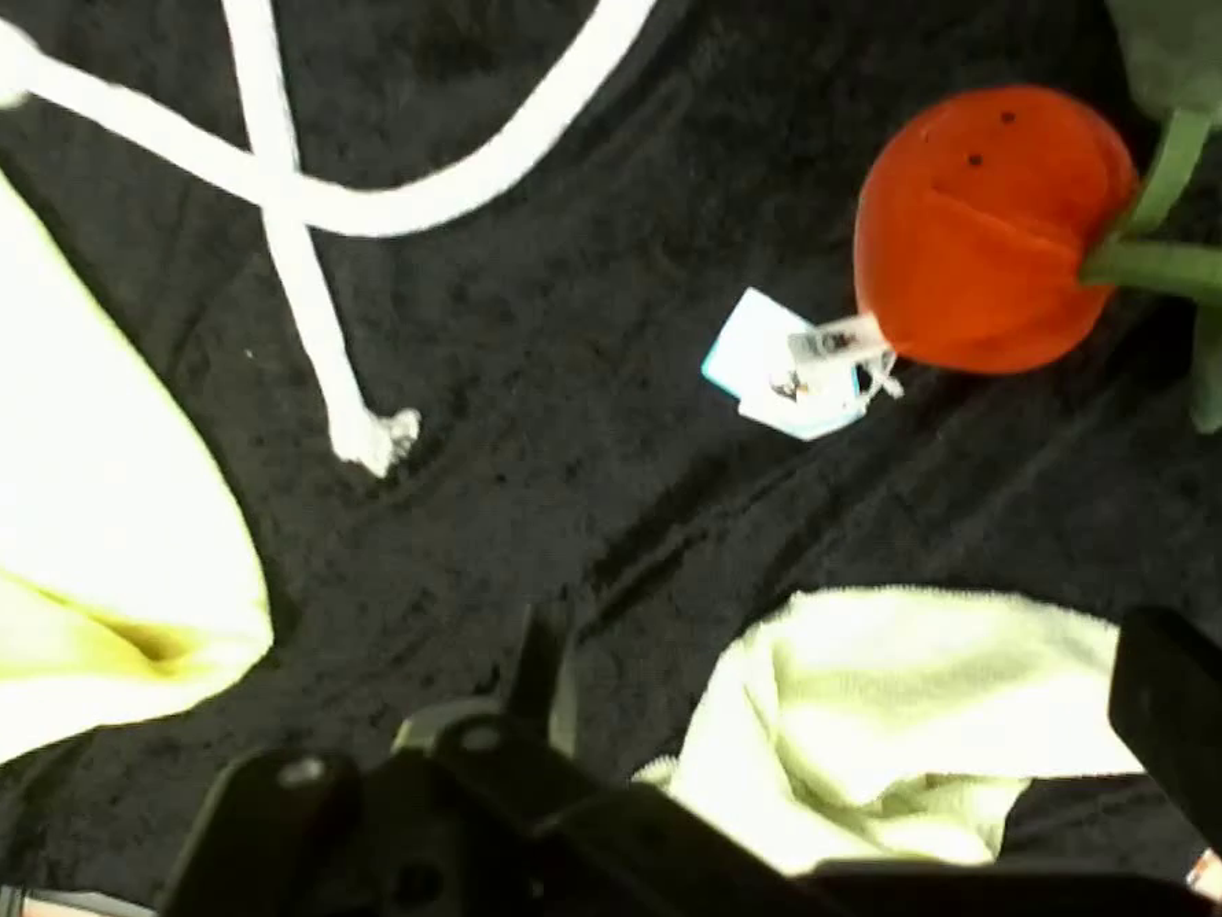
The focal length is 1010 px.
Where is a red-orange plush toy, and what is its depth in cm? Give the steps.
Position in the image: (998, 190)
Edges: (957, 368), (1023, 87)
Apparent span = sqrt((1023 - 957)^2 + (368 - 87)^2) = 289 px
Real span ≈ 7.3 cm
Distance = focal length * real span / apparent span = 1010 * 7.3 / 289 = 25.5 cm
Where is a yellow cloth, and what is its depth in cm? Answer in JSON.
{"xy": [22, 601], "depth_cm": 36.3}
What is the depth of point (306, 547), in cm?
37.3
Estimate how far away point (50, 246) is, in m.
0.34
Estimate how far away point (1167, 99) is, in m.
0.25
